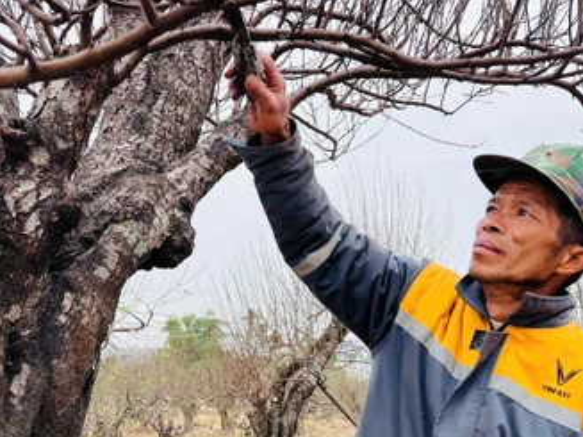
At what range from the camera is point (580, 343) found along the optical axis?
1779mm

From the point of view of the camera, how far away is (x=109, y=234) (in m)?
2.62

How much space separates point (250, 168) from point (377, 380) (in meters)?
0.56

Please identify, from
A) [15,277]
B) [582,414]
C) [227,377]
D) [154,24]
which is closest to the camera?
[154,24]

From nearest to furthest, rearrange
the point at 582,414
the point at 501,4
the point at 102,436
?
1. the point at 582,414
2. the point at 501,4
3. the point at 102,436

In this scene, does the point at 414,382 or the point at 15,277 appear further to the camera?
the point at 15,277

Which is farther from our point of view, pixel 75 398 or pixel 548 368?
pixel 75 398

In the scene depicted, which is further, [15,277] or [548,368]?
[15,277]

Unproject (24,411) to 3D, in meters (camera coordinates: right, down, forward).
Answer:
(-0.82, 0.59, 2.37)

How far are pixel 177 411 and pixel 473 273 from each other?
16625mm

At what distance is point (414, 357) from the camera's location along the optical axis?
1.82m

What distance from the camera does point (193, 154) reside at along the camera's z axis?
300 cm

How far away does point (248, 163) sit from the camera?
1807 millimetres

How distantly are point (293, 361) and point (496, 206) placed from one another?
20.8ft

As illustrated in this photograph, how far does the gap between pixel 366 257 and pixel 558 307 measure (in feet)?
1.43

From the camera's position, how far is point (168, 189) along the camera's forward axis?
2813 millimetres

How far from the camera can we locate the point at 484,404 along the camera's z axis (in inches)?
66.5

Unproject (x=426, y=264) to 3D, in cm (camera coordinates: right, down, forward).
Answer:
(33, 11, 202)

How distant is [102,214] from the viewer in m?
2.67

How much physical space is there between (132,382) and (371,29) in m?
13.4

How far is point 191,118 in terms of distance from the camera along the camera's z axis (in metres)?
3.24

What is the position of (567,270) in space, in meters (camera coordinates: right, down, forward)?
(0.62, 0.12, 1.85)

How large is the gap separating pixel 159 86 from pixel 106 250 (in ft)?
2.91
